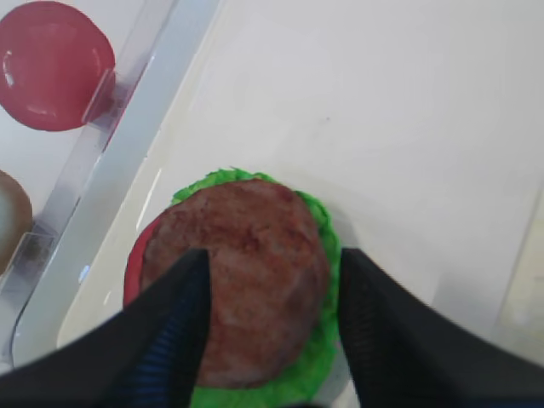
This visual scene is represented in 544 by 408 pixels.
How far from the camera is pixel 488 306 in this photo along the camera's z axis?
17.0 cm

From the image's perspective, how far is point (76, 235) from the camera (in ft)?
0.861

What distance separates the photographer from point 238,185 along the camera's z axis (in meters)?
0.177

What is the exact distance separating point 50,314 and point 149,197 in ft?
0.315

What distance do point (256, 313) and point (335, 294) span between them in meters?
0.042

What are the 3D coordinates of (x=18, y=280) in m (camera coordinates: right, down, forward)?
(-0.172, 0.052, 0.287)

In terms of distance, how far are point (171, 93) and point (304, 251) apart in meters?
0.169

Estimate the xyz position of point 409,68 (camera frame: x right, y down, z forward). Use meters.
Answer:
(0.068, -0.067, 0.205)

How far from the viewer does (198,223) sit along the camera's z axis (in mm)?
168

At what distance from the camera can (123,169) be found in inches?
10.59

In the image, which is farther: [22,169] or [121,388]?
[22,169]

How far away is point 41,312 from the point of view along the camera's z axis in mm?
264

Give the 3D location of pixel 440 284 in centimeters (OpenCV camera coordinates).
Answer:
(7.2, 3.4, 17.9)

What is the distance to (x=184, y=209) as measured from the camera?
6.90 inches

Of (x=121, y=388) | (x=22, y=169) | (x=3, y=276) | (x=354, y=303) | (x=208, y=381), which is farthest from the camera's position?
(x=22, y=169)

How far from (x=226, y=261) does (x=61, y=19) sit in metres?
0.203

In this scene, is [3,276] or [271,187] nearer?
[271,187]

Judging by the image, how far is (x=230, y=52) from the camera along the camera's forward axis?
0.259m

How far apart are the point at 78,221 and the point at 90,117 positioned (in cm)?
6.7

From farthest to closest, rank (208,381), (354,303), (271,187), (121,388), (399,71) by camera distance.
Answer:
(399,71) > (271,187) > (208,381) > (354,303) > (121,388)

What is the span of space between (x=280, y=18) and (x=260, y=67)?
0.032m

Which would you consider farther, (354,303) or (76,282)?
(76,282)

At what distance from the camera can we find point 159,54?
0.265 meters
